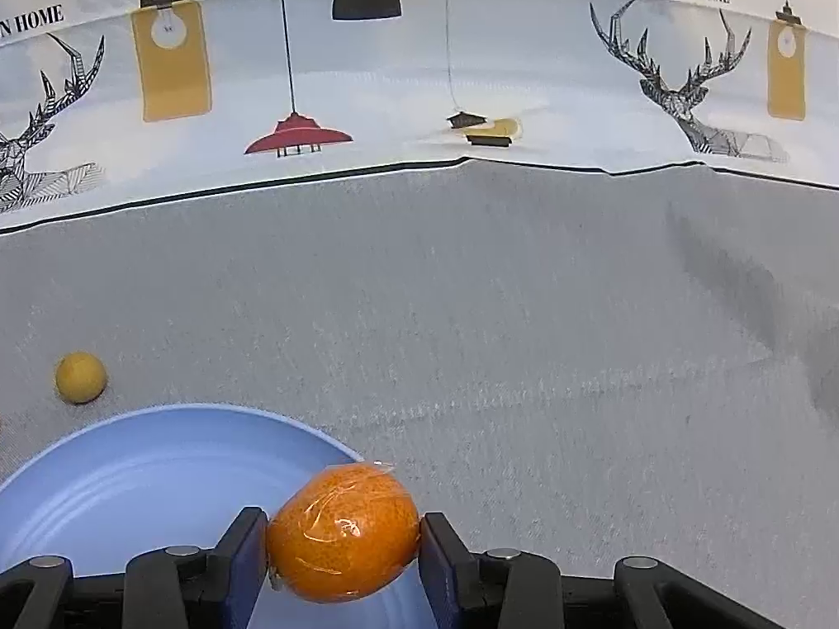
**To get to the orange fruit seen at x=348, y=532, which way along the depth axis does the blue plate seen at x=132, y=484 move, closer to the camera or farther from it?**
Closer.

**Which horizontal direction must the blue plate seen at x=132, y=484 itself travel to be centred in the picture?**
Right.

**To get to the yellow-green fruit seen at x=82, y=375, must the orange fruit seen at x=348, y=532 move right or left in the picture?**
Left.

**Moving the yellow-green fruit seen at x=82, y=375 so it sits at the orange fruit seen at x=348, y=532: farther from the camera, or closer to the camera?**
Closer.

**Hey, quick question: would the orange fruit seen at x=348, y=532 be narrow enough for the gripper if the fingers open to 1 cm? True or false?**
False.

